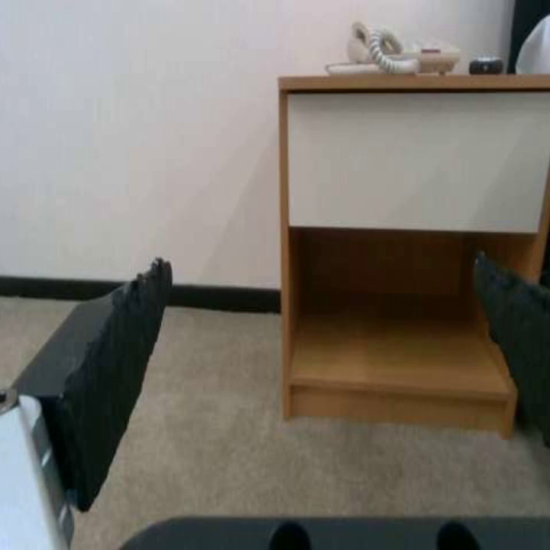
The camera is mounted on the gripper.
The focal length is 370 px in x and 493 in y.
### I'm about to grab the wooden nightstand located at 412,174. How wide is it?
about 383 mm

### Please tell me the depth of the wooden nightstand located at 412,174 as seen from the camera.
about 513 mm

